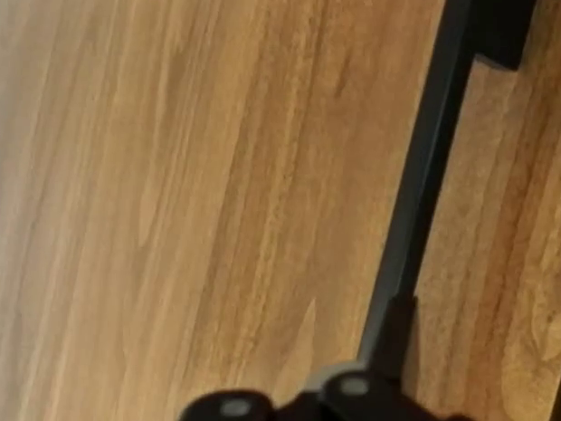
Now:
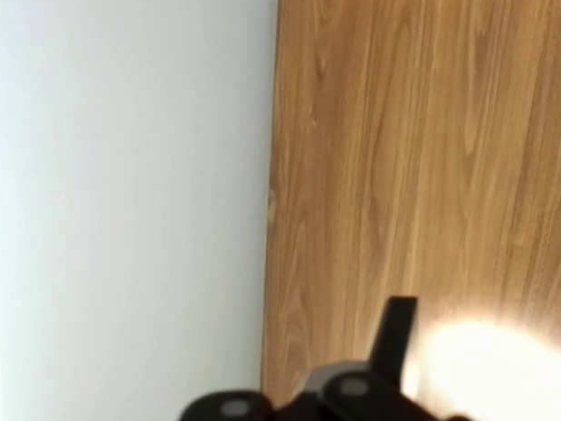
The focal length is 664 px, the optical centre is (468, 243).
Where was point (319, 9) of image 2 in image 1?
[2, 23]
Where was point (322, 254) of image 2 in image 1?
out of view
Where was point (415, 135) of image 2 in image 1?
[81, 211]
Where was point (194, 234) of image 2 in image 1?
out of view
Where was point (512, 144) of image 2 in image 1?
[199, 231]
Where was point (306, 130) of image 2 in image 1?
out of view
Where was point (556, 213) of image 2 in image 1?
[249, 359]
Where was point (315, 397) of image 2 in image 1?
on the gripper
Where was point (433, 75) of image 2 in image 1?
[113, 116]
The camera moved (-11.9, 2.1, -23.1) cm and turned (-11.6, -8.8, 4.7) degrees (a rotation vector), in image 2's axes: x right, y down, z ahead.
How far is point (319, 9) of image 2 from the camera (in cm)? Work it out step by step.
Match in image 1: (2, 23)
Lens distortion: small
Corrected for the turn = (2, 23) rotated by (11.6, 8.8, -4.7) degrees = (89, -73)
Shift in x = 89 − 319 = -230 px
Pixels from centre = 89 − 468 = -379 px
Depth = (focal length × move right − pixels from centre × move ahead) / shift = (664 × (-11.9) − (-379) × (-23.1)) / (-230) = (-7901.6 − 8754.9) / (-230) = -16656.5 / (-230) = 72.4 cm
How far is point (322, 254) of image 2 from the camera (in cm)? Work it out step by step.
Match in image 1: out of view, so can't triangulate
Estimated depth ≈ 78.3 cm
